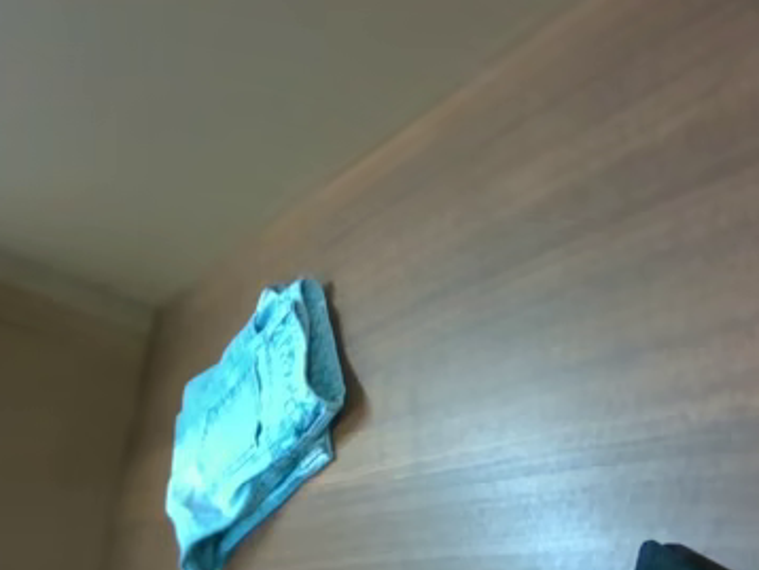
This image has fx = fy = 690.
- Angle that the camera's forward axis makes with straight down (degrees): 55
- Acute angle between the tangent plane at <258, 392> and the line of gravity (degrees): 84
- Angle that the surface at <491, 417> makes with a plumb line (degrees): 90
